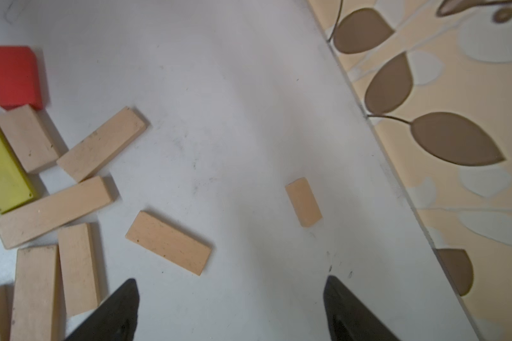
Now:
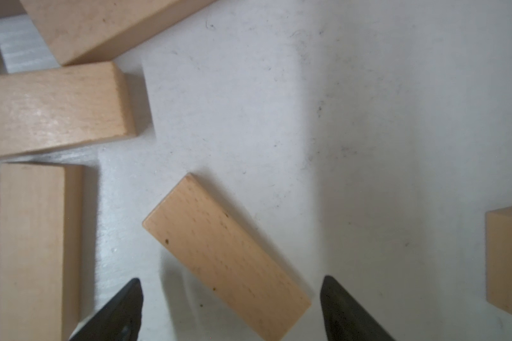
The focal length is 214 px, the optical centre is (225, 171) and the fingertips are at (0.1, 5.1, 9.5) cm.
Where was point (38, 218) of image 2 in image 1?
[77, 248]
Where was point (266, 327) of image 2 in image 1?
[193, 266]
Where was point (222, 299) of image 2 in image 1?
[169, 259]
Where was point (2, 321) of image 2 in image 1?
[67, 302]
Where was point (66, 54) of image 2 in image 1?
[79, 178]
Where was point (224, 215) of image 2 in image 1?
[161, 222]
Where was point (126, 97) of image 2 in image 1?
[106, 186]
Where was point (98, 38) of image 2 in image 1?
[92, 168]
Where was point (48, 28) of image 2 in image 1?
[71, 170]
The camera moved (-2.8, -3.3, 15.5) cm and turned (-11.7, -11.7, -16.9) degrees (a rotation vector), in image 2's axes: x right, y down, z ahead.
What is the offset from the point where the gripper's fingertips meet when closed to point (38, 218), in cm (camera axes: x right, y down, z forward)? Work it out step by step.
Same point in image 1: (77, 248)
Lens distortion: small
Corrected for the turn = (77, 248) rotated by (11.7, 11.7, 16.9) degrees = (130, 163)
Parallax in x = 130 - 38 = 92 px
Pixels from centre = 130 - 225 = -95 px
Depth = (focal length · move right - pixels from centre · move ahead) / parallax = (214 · (-2.8) - (-95) · 15.5) / 92 = (-599.2 - (-1472.5)) / 92 = 873.3 / 92 = 9.5 cm
Right of the camera = (x - centre x) · depth / focal length = (38 - 225) · 9.5 / 214 = -8.3 cm
Down from the camera = (y - centre y) · depth / focal length = (218 - 171) · 9.5 / 214 = 2.1 cm
Offset = (right, down, depth) - fingertips = (-8.3, 2.1, 9.5) - (0.1, 5.1, 9.5) = (-8.4, -3.0, 0.0) cm
Between the fingers? no
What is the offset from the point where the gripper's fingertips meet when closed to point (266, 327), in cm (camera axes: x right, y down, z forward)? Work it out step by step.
Same point in image 1: (193, 266)
Lens distortion: small
Corrected for the turn = (193, 266) rotated by (11.7, 11.7, 16.9) degrees = (219, 211)
Parallax in y = 211 - 327 = -116 px
Pixels from centre = 211 - 171 = 40 px
Depth = (focal length · move down - pixels from centre · move ahead) / parallax = (214 · (-3.3) - 40 · 15.5) / (-116) = (-706.2 - 620) / (-116) = -1326.2 / (-116) = 11.4 cm
Right of the camera ≈ 2.2 cm
Down from the camera ≈ 7.8 cm
Offset = (right, down, depth) - fingertips = (2.2, 7.8, 11.4) - (0.1, 5.1, 9.5) = (2.1, 2.7, 1.9) cm
Between the fingers? no
